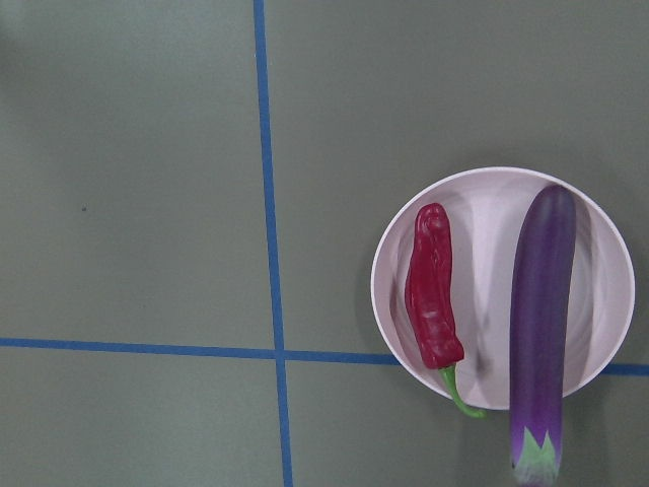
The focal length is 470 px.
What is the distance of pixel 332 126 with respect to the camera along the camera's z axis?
1.434 ft

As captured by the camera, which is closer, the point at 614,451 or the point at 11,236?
the point at 614,451

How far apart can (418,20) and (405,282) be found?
0.23 metres

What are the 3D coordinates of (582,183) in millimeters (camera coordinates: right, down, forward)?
(211, -51, 385)

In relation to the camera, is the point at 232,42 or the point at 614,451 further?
the point at 232,42

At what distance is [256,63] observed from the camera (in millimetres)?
450

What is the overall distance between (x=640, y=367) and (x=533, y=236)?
0.15 metres

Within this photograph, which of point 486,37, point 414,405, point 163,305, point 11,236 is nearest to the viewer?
point 486,37

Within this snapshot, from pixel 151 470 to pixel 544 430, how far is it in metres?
0.42

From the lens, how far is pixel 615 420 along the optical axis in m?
0.40

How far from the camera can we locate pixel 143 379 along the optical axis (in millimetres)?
521

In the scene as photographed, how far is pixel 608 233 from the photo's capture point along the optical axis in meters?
0.37

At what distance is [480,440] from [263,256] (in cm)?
26.6

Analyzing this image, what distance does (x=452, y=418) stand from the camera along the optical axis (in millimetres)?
434

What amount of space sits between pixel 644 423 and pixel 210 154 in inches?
18.07

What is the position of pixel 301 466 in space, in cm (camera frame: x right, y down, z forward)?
(-2.3, 22.5, 48.1)

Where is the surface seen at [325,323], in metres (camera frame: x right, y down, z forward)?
(0.000, 0.076, 0.458)

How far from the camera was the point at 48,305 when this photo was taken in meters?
0.55

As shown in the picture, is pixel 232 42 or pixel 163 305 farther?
pixel 163 305

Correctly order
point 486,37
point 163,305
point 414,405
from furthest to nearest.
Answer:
point 163,305 > point 414,405 > point 486,37

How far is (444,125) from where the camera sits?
410mm

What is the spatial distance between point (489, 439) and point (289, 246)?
0.26 m

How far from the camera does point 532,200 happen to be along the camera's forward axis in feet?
1.28
